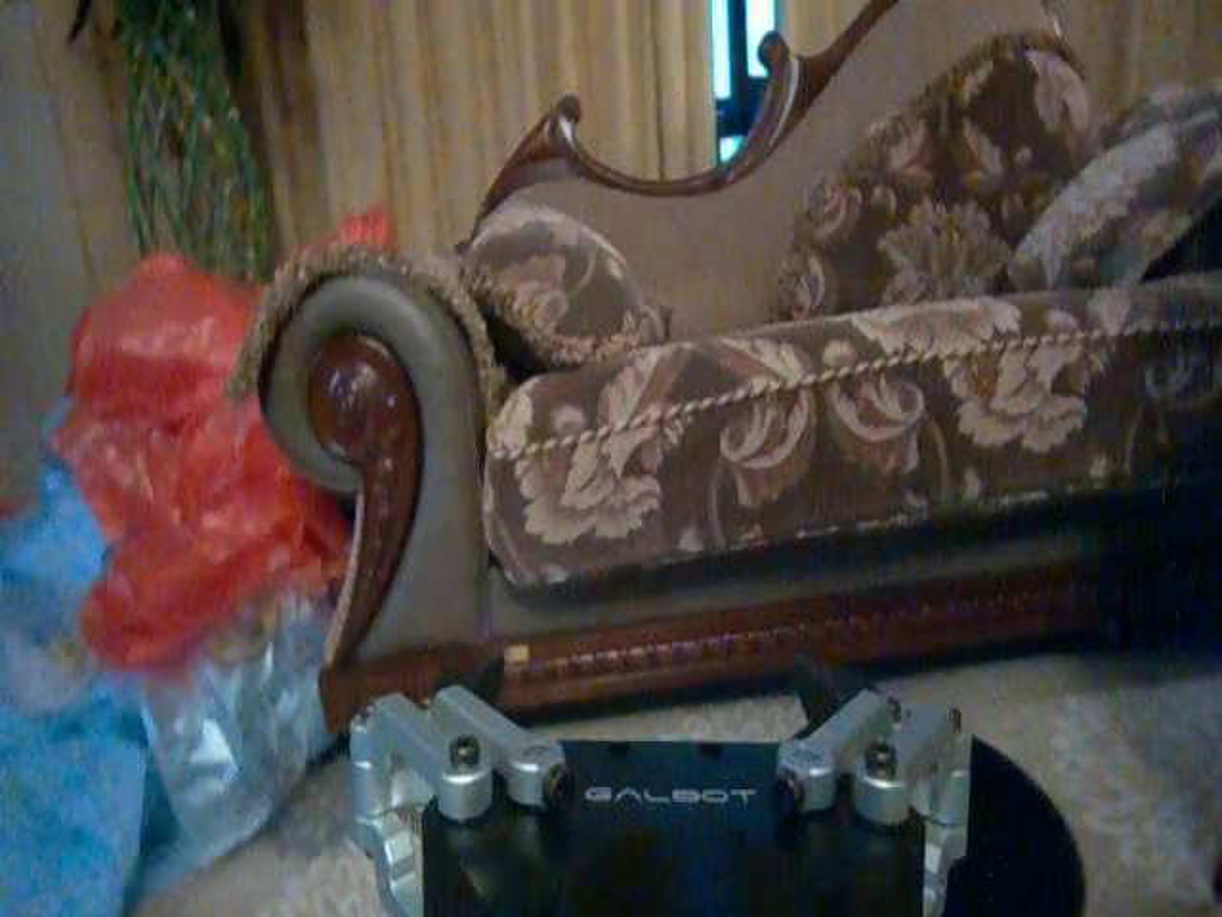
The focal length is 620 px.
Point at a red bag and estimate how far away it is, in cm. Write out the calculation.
Position in the image: (193, 491)
Edge pixels: (108, 294), (230, 618)
Size in pixels = √((230 - 108)² + (618 - 294)²) = 346 px
Real size ≈ 55.8 cm
Depth = focal length × real size / size in pixels = 620 × 55.8 / 346 = 100.0 cm
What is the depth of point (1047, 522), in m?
0.97
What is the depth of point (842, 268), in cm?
142.9
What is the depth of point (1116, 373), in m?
0.86
